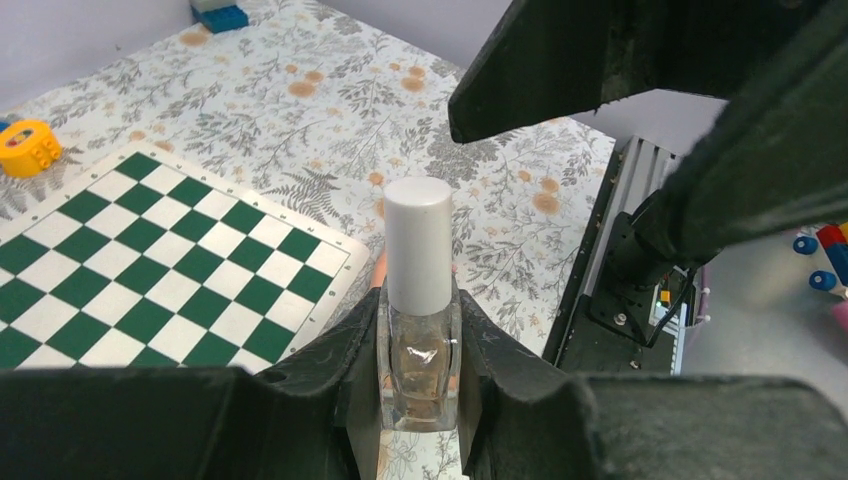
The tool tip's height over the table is 28.5 cm.
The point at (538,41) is 36.1 cm above the table.
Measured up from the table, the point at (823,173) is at 38.3 cm.
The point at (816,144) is 38.7 cm above the table.
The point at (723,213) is 37.7 cm above the table.
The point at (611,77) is 35.2 cm above the table.
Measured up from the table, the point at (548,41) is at 36.1 cm.
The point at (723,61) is 36.4 cm above the table.
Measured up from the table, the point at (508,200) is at 0.0 cm.
